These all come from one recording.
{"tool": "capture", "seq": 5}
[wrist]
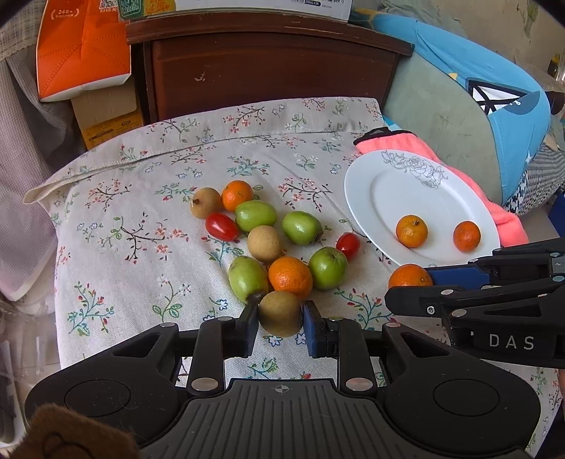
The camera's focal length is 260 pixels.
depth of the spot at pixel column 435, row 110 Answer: around 0.391 metres
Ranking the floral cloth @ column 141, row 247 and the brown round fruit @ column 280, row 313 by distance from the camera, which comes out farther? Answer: the floral cloth
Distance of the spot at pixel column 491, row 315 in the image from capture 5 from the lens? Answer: around 0.079 metres
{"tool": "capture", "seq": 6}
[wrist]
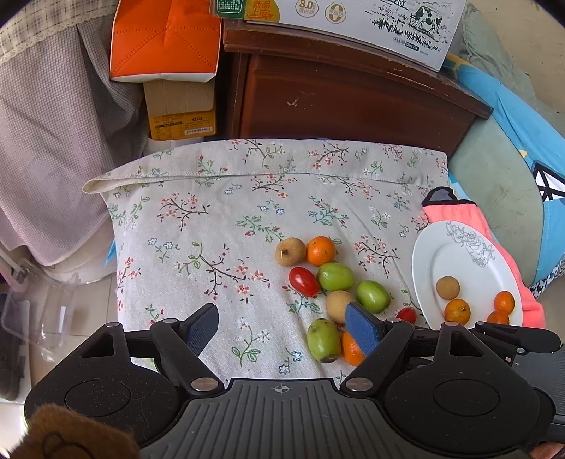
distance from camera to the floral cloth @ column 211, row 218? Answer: around 0.274 metres
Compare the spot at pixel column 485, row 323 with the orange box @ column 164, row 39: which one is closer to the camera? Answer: the spot at pixel column 485, row 323
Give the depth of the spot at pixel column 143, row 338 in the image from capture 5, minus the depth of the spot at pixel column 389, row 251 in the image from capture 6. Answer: -0.209 metres
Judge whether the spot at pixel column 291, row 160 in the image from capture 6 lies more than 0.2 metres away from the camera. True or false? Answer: true
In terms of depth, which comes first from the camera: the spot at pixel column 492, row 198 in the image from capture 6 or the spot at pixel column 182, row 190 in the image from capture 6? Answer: the spot at pixel column 182, row 190 in the image from capture 6
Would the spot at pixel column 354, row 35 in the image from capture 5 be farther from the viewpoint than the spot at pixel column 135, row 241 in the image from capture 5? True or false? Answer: true
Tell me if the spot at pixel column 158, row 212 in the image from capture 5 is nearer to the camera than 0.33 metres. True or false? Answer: true
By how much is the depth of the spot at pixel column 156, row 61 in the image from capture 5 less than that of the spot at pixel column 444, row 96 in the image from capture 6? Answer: 0.063 metres
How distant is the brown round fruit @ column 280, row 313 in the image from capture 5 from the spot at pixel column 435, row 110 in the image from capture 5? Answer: around 0.480 metres
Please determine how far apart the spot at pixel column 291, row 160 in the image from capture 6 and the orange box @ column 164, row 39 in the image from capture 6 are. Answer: around 0.269 metres
